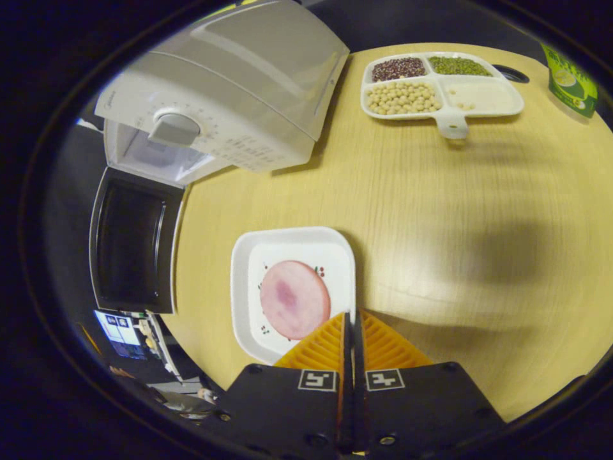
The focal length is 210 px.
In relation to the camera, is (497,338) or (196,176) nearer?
(497,338)

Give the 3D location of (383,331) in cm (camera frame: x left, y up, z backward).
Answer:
(-4.3, -7.0, -10.2)

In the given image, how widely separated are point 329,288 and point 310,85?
220mm

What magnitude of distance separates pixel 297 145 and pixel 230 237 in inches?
6.73

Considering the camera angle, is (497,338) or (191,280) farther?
(191,280)

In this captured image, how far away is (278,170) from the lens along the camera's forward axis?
231 millimetres

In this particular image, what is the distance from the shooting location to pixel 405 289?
124mm

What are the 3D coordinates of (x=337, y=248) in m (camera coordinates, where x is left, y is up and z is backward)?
(-0.024, -0.016, -0.159)

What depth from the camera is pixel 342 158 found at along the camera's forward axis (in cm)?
17.9

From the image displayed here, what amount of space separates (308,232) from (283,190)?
79 mm

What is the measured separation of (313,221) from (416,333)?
5.34 inches

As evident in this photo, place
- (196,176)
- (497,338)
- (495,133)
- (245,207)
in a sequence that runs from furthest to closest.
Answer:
1. (196,176)
2. (245,207)
3. (495,133)
4. (497,338)

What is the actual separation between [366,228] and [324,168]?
0.081m

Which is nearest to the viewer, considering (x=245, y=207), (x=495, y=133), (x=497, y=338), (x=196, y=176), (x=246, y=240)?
(x=497, y=338)

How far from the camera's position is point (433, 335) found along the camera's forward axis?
0.337 feet

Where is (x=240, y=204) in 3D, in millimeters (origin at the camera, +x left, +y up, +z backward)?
(91, 39, -268)

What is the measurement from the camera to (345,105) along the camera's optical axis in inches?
7.65

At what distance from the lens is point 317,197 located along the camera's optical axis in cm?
18.8

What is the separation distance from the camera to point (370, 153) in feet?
0.532

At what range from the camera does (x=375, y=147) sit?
0.526 ft

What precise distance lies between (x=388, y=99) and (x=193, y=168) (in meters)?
0.331

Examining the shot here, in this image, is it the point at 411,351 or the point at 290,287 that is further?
the point at 290,287

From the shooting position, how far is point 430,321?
10.7 centimetres
